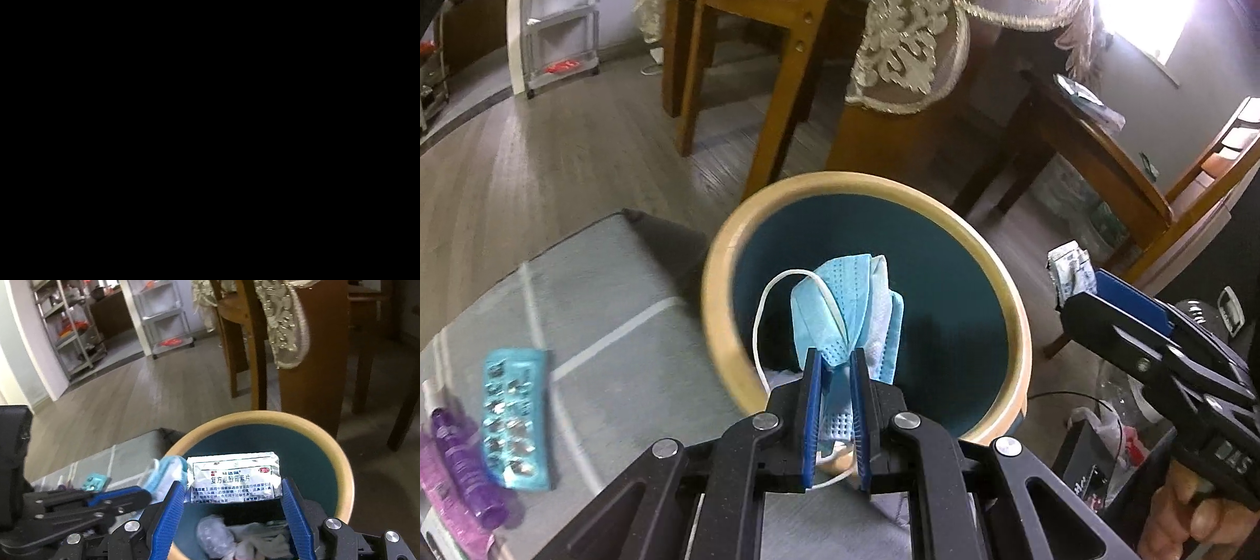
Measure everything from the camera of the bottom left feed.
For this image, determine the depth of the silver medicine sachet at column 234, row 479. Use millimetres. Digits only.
117
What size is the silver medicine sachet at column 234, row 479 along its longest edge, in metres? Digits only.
0.053
